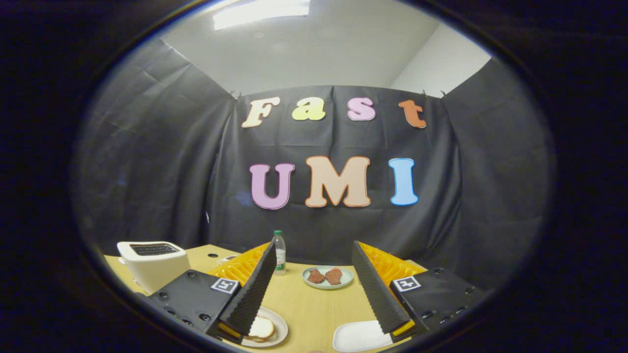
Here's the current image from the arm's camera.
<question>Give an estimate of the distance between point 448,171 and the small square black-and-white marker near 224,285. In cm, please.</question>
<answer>116.8 centimeters</answer>
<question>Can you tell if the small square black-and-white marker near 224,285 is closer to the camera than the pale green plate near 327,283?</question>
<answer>yes</answer>
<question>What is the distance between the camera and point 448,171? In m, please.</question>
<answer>0.794 meters</answer>
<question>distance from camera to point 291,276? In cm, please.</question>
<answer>59.9 centimeters</answer>
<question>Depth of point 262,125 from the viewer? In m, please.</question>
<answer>1.110 meters</answer>
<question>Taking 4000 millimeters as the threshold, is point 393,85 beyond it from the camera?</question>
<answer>no</answer>
